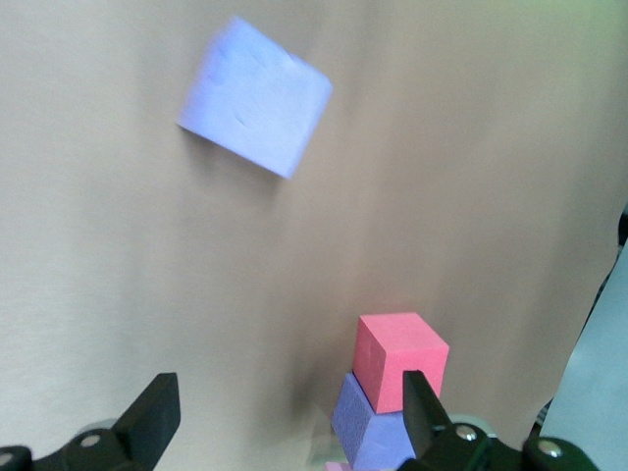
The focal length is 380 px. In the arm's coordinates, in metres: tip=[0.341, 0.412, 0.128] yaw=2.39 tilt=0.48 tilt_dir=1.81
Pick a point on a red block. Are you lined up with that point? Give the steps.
Red block: pixel (397, 358)
Spot straight below the gripper: (226, 258)
Gap right in the picture ~ 0.119 m
Gap up in the picture ~ -0.089 m
Picture right, in the arm's axes = (cos(yaw), sin(yaw)) = (cos(2.39), sin(2.39)) = (-0.731, 0.683)
Picture up, in the arm's axes = (-sin(yaw), cos(yaw)) = (-0.683, -0.731)
Move = gap right * picture right + gap up * picture up = 0.119 * (-0.731, 0.683) + (-0.089) * (-0.683, -0.731) = (-0.026, 0.146) m
New position = tip + move = (0.341, 0.412) + (-0.026, 0.146) = (0.315, 0.558) m
Length of the move = sqrt((-0.026)**2 + 0.146**2) = 0.148 m
Lined up (within 0.02 m)? 0.148 >= 0.02, so no
